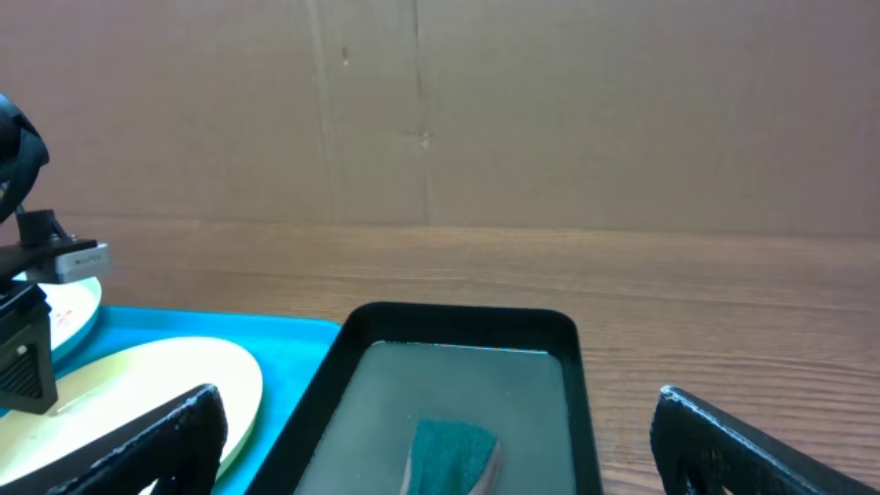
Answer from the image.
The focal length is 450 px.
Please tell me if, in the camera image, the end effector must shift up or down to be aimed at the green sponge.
Down
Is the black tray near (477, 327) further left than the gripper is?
No
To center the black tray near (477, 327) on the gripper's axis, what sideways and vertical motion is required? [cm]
Right 3.4 cm, down 15.2 cm
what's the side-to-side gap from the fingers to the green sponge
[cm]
Right 1.0 cm
